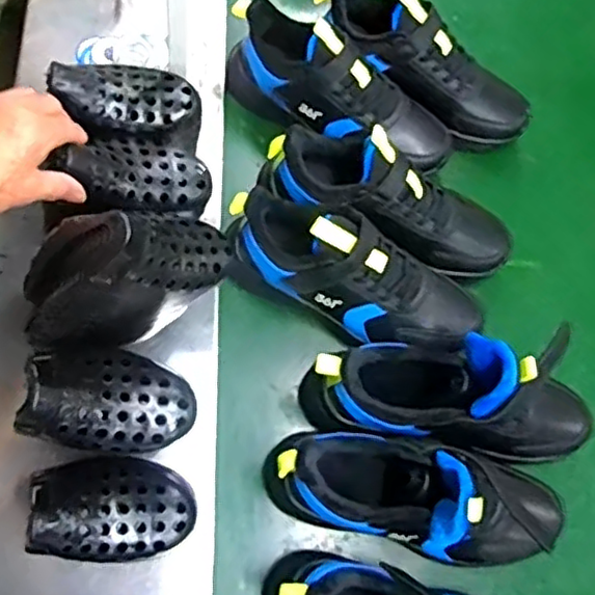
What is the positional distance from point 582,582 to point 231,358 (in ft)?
1.290

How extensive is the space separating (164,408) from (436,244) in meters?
0.336

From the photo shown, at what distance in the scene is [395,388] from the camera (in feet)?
2.257

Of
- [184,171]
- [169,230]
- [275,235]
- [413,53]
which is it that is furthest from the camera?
[413,53]

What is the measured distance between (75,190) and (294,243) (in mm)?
226

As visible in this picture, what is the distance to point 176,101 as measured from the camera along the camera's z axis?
24.98 inches

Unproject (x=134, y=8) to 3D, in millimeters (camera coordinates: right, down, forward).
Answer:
(-198, -352, 793)

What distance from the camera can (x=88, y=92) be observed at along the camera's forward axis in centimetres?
59.4

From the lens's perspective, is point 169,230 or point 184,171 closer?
point 169,230

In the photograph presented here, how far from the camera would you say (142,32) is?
0.786 m

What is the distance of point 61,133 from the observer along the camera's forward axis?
502 mm

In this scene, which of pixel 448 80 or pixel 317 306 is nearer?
pixel 317 306

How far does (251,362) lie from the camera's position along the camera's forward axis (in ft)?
2.337

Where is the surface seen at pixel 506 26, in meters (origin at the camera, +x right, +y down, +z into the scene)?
(0.261, -0.344, 0.888)

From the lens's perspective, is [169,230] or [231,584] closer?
[169,230]

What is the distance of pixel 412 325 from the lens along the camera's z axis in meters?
0.681

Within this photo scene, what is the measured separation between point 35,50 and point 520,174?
58.5 cm

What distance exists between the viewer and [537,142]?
0.847 meters

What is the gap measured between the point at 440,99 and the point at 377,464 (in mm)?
405

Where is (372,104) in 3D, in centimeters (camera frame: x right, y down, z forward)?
(7.8, -20.8, 73.5)

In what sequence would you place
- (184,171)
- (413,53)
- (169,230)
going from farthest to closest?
(413,53) > (184,171) > (169,230)

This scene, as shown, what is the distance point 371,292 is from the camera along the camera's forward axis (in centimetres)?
66.4

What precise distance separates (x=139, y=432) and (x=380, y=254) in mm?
283
